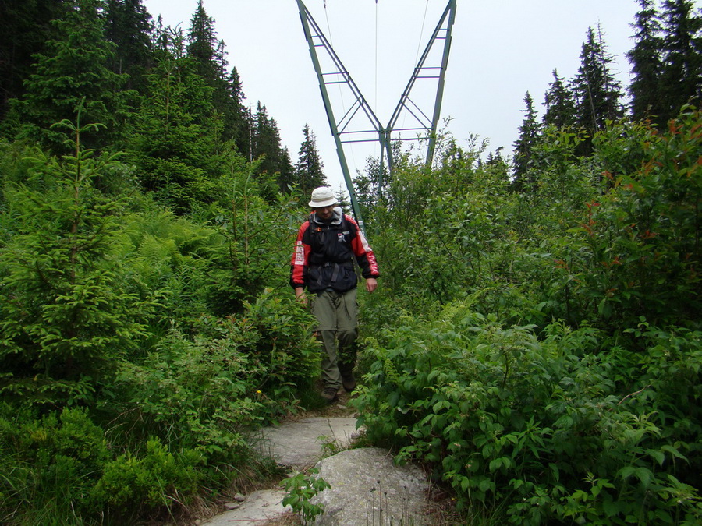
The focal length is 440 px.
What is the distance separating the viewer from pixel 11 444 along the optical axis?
2812 mm

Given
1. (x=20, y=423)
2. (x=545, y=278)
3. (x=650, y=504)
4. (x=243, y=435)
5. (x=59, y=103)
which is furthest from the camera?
(x=59, y=103)

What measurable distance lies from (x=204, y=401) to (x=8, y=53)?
3088 centimetres

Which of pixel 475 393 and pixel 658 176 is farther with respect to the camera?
pixel 658 176

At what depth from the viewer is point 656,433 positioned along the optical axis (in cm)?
243

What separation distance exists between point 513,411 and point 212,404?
2.18m

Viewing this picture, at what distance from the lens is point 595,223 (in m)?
3.37

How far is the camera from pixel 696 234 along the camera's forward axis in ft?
9.96

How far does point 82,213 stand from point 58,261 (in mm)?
400

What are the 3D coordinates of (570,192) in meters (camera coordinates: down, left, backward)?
(-0.84, -2.60, -5.25)

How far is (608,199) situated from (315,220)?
10.9ft

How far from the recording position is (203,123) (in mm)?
17688

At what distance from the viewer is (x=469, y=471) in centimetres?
266

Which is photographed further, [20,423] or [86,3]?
[86,3]

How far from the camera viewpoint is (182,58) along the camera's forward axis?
1598 centimetres

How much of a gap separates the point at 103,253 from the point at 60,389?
1047mm

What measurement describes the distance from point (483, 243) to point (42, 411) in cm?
427

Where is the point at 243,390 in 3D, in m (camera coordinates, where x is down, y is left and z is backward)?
(1.02, 0.86, -3.56)

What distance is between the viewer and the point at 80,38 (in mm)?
14609

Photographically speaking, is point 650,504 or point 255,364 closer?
point 650,504

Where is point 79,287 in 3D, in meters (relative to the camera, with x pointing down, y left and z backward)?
(0.17, 1.93, -3.15)

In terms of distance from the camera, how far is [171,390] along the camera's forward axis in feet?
10.7

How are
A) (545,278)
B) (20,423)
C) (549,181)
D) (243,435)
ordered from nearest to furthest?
(20,423) < (243,435) < (545,278) < (549,181)
